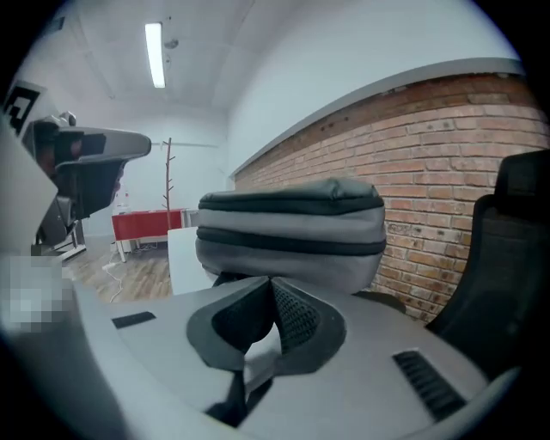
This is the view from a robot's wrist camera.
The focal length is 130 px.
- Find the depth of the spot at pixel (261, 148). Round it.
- Roughly 1.33 m from the viewpoint.
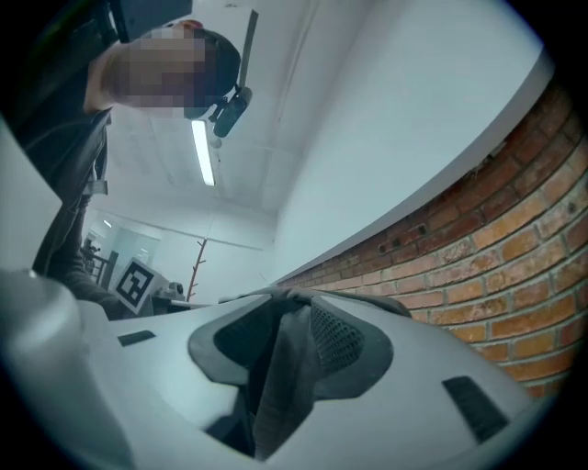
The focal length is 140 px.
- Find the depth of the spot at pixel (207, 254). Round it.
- Roughly 2.56 m from the viewpoint.
